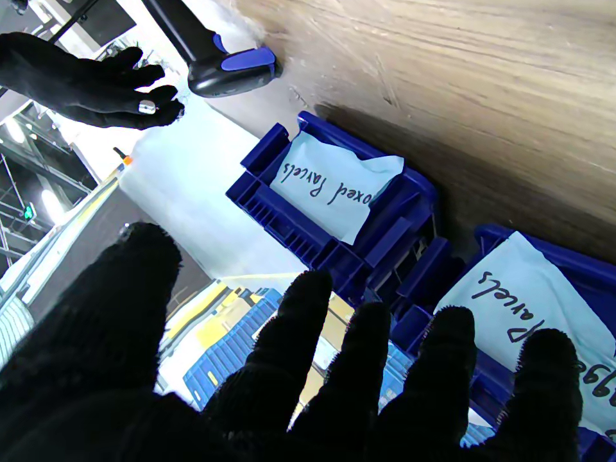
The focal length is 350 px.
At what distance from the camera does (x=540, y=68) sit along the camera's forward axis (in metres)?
0.164

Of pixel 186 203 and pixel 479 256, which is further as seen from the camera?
pixel 186 203

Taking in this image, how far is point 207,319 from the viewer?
0.730m

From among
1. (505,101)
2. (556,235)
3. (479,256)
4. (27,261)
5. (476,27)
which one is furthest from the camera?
(27,261)

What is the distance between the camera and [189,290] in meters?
0.794

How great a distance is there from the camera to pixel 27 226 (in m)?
3.720

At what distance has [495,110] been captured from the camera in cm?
20.8

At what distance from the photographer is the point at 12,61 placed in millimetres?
335

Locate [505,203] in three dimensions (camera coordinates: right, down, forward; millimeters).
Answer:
(165, -23, 282)

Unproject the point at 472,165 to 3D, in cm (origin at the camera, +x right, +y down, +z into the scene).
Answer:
(13.2, -5.2, 27.4)

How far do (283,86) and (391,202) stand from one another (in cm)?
21.8

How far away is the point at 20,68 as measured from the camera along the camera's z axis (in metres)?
0.339

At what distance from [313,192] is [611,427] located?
298mm

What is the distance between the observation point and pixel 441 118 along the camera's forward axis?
0.255 m

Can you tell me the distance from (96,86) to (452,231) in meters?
0.413

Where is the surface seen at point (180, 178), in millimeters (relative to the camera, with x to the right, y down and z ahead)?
(-344, -144, 980)

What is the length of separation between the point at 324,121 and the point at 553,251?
0.262 meters

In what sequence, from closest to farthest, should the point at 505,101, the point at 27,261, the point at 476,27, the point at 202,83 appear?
1. the point at 476,27
2. the point at 505,101
3. the point at 202,83
4. the point at 27,261

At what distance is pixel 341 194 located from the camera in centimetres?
36.2

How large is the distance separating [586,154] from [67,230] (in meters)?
1.276

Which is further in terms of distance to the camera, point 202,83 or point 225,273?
point 225,273

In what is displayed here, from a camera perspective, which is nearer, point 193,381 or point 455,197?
point 455,197

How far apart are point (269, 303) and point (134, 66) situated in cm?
44.3
